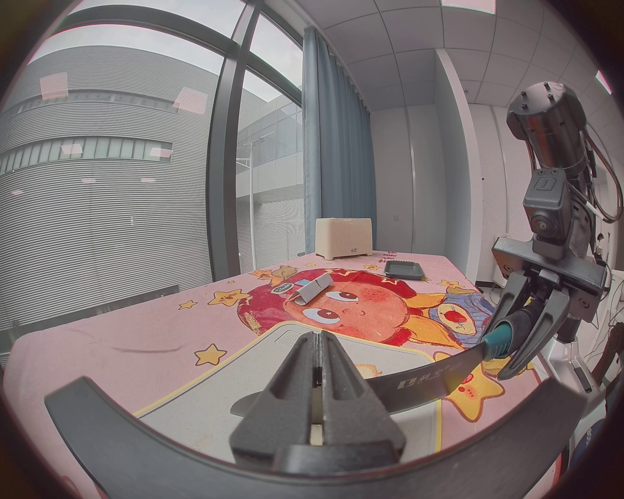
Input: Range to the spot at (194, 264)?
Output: 722 mm.
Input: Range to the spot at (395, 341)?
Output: 178 mm.
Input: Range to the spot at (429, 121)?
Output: 1929 mm.
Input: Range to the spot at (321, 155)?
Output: 1089 mm.
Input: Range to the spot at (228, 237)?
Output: 702 mm.
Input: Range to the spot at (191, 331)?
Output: 189 mm.
